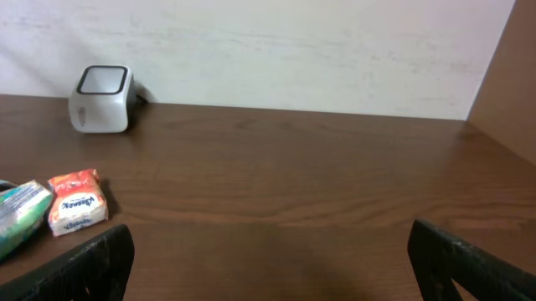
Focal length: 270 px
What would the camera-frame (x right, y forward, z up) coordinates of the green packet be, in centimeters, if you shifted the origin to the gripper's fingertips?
(-22.9, 16.3, -1.5)
